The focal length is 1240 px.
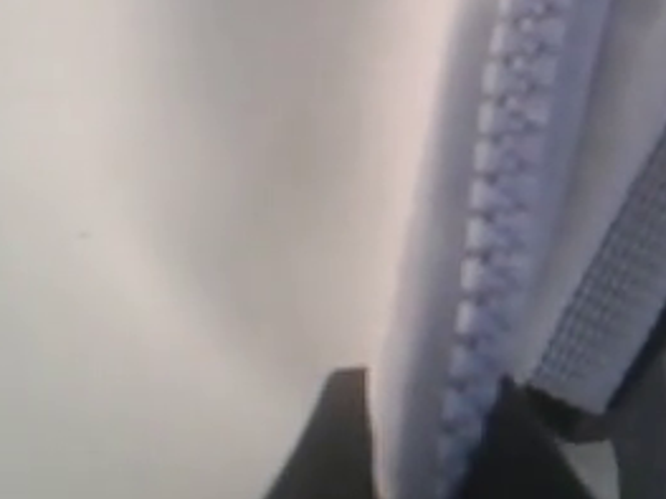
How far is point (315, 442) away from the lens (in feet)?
0.34

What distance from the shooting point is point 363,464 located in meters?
0.10

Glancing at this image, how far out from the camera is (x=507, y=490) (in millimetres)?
93

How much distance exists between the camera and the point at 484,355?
0.329 ft

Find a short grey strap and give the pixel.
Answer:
(659, 249)
